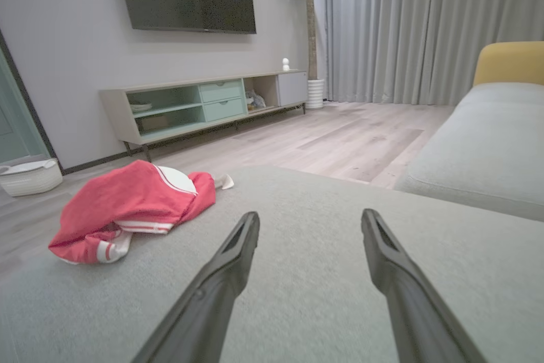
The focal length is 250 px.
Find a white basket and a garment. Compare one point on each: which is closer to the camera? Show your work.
White basket: at (27, 176), depth ≈ 139.7 cm
Garment: at (131, 206), depth ≈ 32.3 cm
Comparison: 32.3 < 139.7
Answer: garment
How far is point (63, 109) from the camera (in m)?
1.599
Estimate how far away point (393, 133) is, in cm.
214.6
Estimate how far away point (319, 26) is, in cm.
355.8
